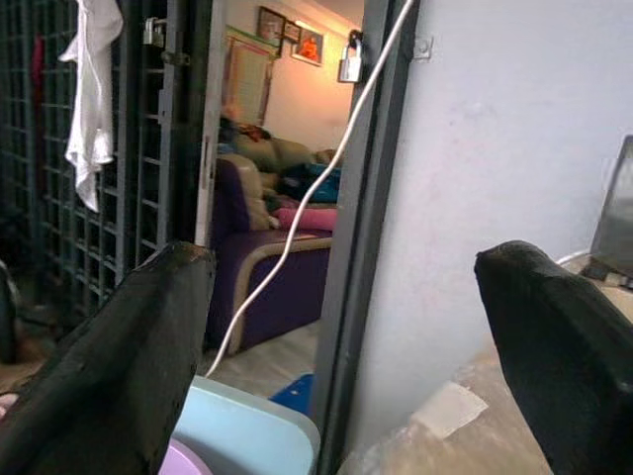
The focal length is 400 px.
Can you tell me which is farther away, the spot at pixel x=185, y=442 or the spot at pixel x=516, y=244? Reply in plain English.
=> Probably the spot at pixel x=185, y=442.
Of the two, the stool at x=246, y=427 and the spot at pixel x=516, y=323, which one is farther back? Reply in plain English.
=> The stool at x=246, y=427 is further.
Need depth of the spot at pixel x=426, y=183 from the camera. Report lengths in mm. No need to be exact. Reply in plain English.
=> It's about 708 mm away.
Which is closer to where the photo was taken from, the spot at pixel x=259, y=400 or the spot at pixel x=162, y=338? Reply in plain English.
=> The spot at pixel x=162, y=338 is nearer the lens.
Could you check if the spot at pixel x=119, y=104 is closer to the camera than 2500 mm?
=> yes
